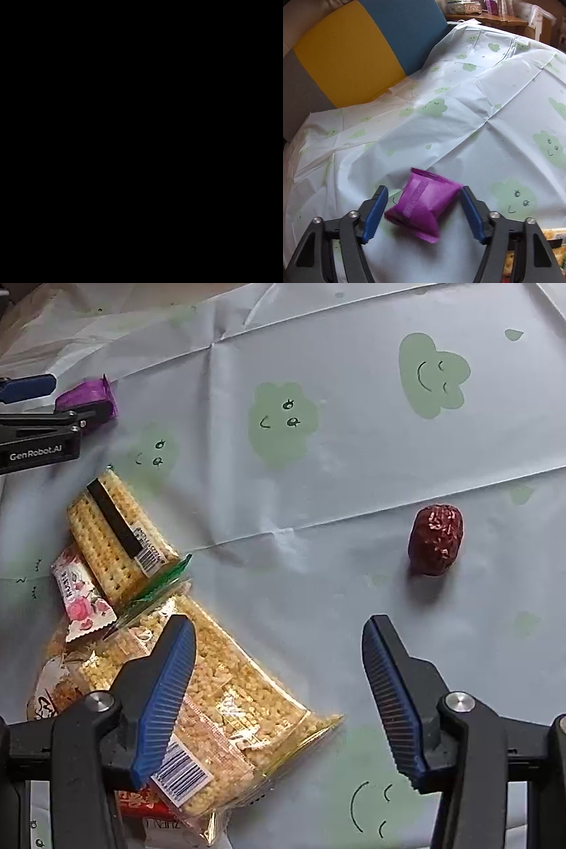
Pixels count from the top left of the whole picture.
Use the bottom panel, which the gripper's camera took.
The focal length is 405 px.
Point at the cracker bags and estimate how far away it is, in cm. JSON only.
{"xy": [230, 684], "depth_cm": 16.5}
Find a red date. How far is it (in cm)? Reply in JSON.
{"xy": [436, 538], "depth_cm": 16.7}
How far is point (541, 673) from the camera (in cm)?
14.1
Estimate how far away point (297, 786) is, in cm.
15.5
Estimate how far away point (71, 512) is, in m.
0.251
